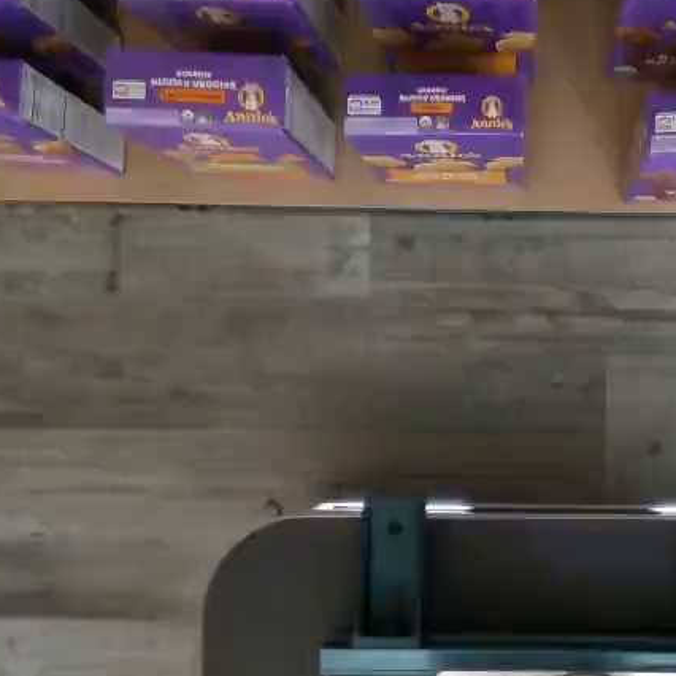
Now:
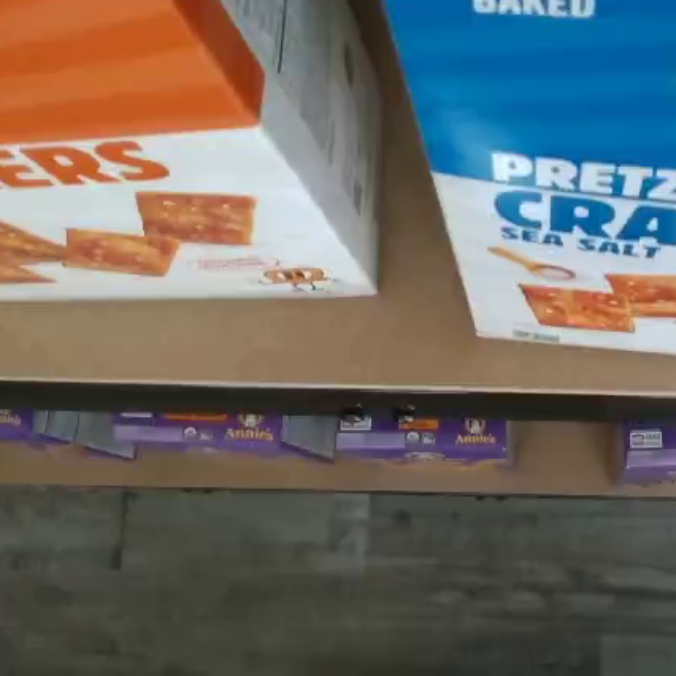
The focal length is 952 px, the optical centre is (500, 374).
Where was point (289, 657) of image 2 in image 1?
[296, 379]
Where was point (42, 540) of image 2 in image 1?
[33, 263]
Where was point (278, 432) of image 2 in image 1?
[281, 117]
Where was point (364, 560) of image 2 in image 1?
[368, 285]
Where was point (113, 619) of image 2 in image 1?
[114, 342]
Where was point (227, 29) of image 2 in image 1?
out of view
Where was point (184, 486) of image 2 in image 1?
[179, 203]
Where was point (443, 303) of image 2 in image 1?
out of view
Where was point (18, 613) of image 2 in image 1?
[15, 337]
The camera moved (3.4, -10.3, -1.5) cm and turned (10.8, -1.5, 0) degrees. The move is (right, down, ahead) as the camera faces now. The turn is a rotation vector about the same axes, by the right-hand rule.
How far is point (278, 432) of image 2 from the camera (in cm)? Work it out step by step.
Match in image 1: (281, 117)
Lens distortion: small
With the camera's turn undone = (281, 117) rotated by (-10.8, 1.5, 0) degrees = (314, 303)
Disparity in y = 303 − 432 = -129 px
Pixels from centre = 303 − 374 = -71 px
Depth = (focal length × move down − pixels from centre × move ahead) ÷ disparity = (952 × (-10.3) − (-71) × (-1.5)) ÷ (-129) = (-9805.6 − 106.5) ÷ (-129) = -9912.1 ÷ (-129) = 76.8 cm
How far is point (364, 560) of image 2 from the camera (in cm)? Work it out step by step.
Match in image 1: (368, 285)
Lens distortion: small
With the camera's turn undone = (368, 285) rotated by (-10.8, 1.5, 0) degrees = (393, 465)
Disparity in y = 465 − 560 = -95 px
Pixels from centre = 465 − 374 = 91 px
Depth = (focal length × move down − pixels from centre × move ahead) ÷ disparity = (952 × (-10.3) − 91 × (-1.5)) ÷ (-95) = (-9805.6 − (-136.5)) ÷ (-95) = -9669.1 ÷ (-95) = 101.8 cm
